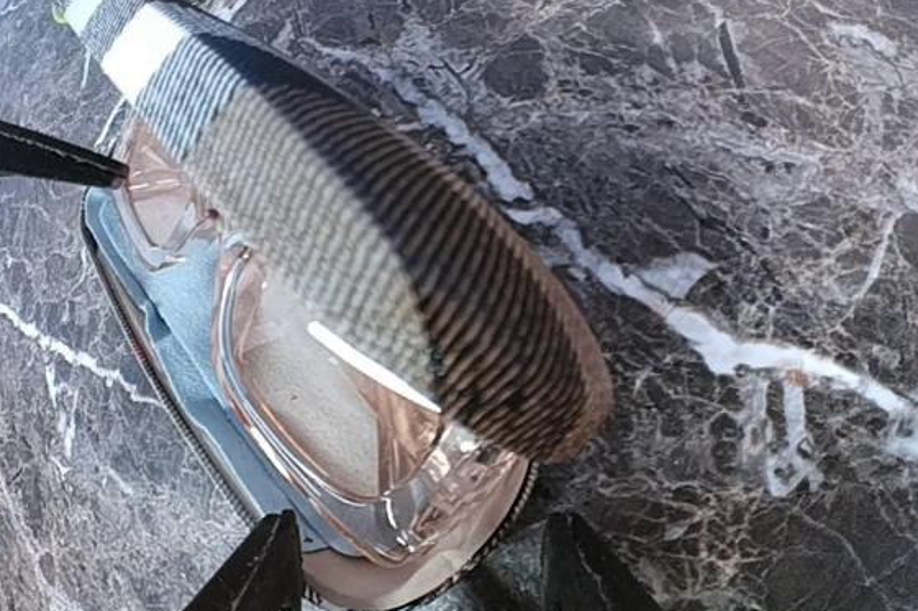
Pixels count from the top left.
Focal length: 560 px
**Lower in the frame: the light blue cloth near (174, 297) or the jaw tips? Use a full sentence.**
In the frame, the jaw tips appear lower than the light blue cloth near (174, 297).

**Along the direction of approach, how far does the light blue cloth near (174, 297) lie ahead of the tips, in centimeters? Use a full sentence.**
Projected onto the approach axis, the distance from the fingertips to the light blue cloth near (174, 297) comes to 4.4 centimeters.

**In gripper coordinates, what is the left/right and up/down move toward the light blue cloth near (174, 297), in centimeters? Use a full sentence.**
To line the gripper up with the light blue cloth near (174, 297) in its own frame, it should move 5.7 centimeters to the left and 2.6 centimeters up.

